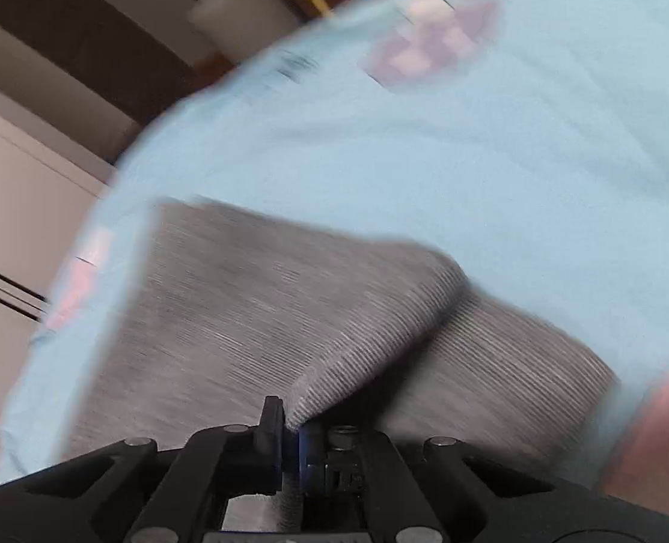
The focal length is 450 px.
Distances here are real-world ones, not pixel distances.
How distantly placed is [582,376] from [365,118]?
0.17 metres

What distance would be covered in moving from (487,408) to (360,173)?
0.438ft

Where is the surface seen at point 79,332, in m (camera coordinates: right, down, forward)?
(-0.233, 0.054, 0.362)

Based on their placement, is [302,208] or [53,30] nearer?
[302,208]

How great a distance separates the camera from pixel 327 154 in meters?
0.24

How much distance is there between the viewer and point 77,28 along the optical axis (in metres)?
2.10

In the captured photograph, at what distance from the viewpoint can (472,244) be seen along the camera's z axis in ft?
0.54

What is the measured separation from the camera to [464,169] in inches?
7.07

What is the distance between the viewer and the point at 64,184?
1203 mm

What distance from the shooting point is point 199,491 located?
0.07m

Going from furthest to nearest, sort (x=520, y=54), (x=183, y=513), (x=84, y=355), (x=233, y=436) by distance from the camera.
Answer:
(x=84, y=355) > (x=520, y=54) > (x=233, y=436) > (x=183, y=513)

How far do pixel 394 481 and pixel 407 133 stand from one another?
17.4cm

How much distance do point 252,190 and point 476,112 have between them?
0.14 m

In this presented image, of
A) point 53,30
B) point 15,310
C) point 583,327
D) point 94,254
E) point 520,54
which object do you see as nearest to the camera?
point 583,327

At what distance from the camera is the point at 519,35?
18.4 cm

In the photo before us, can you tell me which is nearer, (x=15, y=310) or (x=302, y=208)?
(x=302, y=208)

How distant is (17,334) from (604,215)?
143.3 centimetres

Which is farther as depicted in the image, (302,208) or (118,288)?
(118,288)

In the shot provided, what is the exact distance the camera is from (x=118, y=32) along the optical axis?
2094 millimetres

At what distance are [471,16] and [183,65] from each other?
2493mm

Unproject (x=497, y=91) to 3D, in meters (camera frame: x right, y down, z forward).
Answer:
(0.075, -0.081, 0.182)

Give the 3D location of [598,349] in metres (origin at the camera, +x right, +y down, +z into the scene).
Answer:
(0.082, 0.022, 0.120)

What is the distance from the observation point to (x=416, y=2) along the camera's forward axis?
9.99 inches
